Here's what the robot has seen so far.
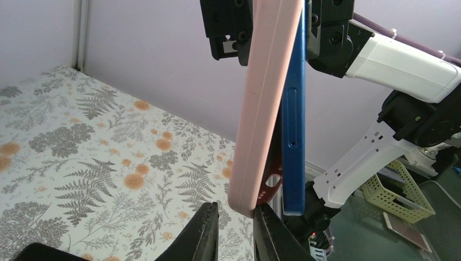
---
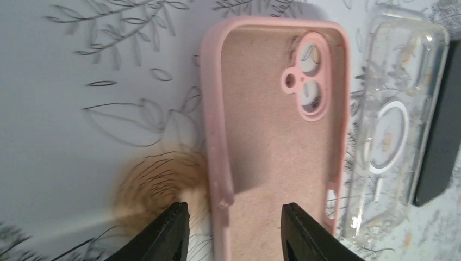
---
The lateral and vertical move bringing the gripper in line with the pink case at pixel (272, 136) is 1.7 cm to the right and 2.1 cm up.
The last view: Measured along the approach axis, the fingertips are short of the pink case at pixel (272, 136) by 3.0 cm.
